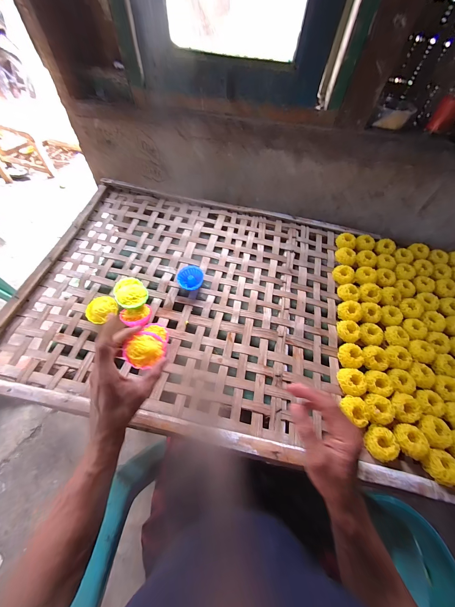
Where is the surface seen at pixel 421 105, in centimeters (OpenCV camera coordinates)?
(56.3, -57.4, 65.6)

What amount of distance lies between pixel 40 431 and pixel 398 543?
4.544 ft

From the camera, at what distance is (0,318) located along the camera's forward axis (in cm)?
47.2

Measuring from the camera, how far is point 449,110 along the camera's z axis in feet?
2.00

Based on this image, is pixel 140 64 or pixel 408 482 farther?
pixel 140 64

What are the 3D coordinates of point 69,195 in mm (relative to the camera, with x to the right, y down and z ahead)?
(-1194, -812, 1706)

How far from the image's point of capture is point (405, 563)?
73.7 cm

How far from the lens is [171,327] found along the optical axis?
0.49 m

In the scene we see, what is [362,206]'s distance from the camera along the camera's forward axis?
0.77 meters

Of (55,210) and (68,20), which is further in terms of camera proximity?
(55,210)

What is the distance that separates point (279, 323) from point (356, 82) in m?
0.65

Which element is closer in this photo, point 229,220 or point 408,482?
point 408,482

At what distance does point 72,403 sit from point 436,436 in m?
0.64

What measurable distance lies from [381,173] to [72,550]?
1.03 metres

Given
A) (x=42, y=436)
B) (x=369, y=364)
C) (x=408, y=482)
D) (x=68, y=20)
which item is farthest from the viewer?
(x=42, y=436)

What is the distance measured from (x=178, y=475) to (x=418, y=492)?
0.42m

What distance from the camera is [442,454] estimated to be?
0.37 m

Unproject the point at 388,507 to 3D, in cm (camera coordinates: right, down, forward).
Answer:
(55.8, 70.4, 78.1)

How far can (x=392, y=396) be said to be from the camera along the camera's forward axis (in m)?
0.43

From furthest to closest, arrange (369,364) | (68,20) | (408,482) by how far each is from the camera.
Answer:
(68,20), (369,364), (408,482)

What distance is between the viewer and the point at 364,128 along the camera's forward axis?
2.089 feet

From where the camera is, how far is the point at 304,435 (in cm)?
27.9

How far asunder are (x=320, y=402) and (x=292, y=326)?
234 mm
